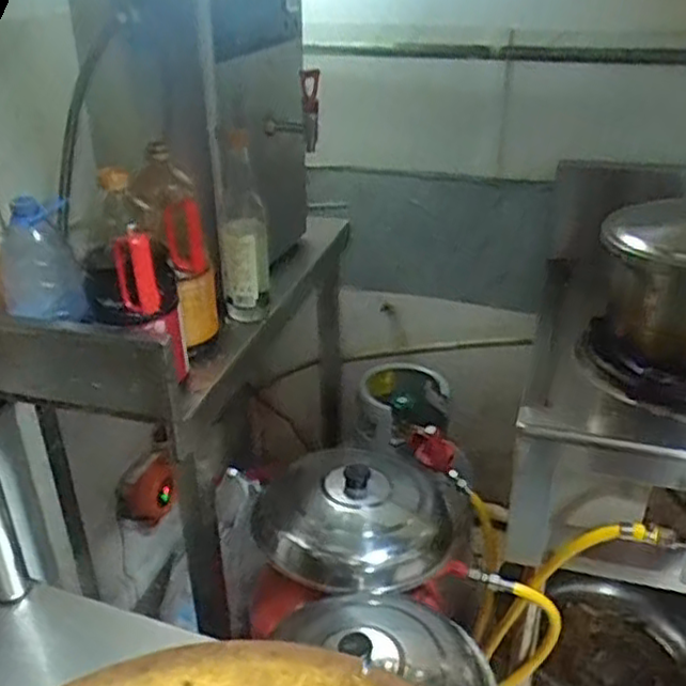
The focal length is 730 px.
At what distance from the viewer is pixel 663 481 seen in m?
0.924

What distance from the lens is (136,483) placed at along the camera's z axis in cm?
140.5

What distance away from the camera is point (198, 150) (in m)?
1.090

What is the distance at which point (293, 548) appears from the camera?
1.062 m

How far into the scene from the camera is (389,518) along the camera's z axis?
3.960 ft

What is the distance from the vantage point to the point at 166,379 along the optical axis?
85.2cm

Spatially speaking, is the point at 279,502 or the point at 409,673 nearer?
the point at 409,673

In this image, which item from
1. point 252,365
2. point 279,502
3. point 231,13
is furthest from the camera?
point 252,365

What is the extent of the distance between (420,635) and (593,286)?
0.661 m

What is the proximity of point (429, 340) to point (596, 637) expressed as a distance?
0.745 meters

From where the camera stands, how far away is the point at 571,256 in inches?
48.43

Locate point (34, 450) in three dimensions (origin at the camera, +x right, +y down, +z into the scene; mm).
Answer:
(-454, 158, 1075)

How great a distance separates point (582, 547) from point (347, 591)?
1.089ft

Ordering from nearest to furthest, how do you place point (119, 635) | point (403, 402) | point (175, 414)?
point (119, 635) < point (175, 414) < point (403, 402)

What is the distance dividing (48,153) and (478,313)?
2.994 ft

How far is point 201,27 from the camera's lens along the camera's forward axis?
951 mm

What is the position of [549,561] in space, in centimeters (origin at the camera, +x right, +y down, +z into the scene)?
(29.8, 31.5, 105.2)

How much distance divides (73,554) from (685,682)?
1263mm

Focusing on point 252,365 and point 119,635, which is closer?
point 119,635

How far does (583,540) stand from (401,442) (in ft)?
1.498

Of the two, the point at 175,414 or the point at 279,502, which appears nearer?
the point at 175,414

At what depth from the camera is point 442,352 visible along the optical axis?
5.622 feet

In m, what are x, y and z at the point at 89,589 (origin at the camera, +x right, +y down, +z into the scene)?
(-0.420, 0.407, 1.208)
